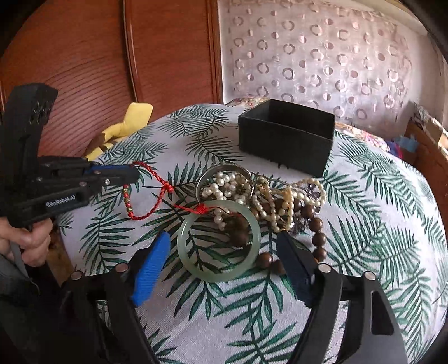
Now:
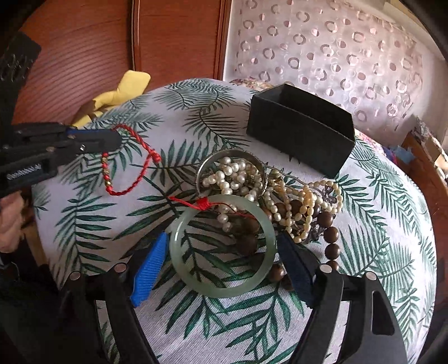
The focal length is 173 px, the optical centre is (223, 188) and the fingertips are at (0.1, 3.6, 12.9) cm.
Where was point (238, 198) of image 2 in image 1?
[229, 202]
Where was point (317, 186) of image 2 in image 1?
[301, 185]
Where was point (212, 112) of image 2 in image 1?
[209, 135]
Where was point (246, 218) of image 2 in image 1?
[236, 217]
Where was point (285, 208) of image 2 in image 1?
[269, 206]
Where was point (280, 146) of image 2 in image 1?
[269, 156]
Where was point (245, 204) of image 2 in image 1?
[236, 207]
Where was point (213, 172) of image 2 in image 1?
[209, 185]
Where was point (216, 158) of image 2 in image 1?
[211, 174]
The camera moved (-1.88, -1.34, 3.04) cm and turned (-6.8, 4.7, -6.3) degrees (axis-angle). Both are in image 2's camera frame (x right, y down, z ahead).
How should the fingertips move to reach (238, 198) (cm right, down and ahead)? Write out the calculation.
Match in image 1: (229, 202)
Lens distortion: small
Corrected for the turn = (229, 202) rotated by (6.8, -4.7, 6.3) degrees = (214, 181)
Disparity in x = 214 - 238 = -24 px
Pixels from centre = 214 - 223 = -9 px
Depth = (focal length · move right - pixels from centre · move ahead) / disparity = (173 · (-1.88) - (-9) · 3.04) / (-24) = (-325.24 - (-27.36)) / (-24) = -297.88 / (-24) = 12.4 cm
Right of the camera = (x - centre x) · depth / focal length = (238 - 223) · 12.4 / 173 = 1.1 cm
Down from the camera = (y - centre y) · depth / focal length = (198 - 188) · 12.4 / 173 = 0.7 cm
Offset = (right, down, depth) - fingertips = (1.1, 0.7, 12.4) - (0.1, 3.6, 12.9) = (1.0, -2.9, -0.5) cm
Between the fingers? no
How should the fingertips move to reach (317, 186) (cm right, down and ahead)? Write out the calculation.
Match in image 1: (301, 185)
Lens distortion: too large to triangulate
Depth ≈ 14.1 cm
Right of the camera ≈ 8.6 cm
Down from the camera ≈ -0.2 cm
Offset = (right, down, depth) - fingertips = (8.6, -0.2, 14.1) - (0.1, 3.6, 12.9) = (8.5, -3.8, 1.2) cm
Between the fingers? no
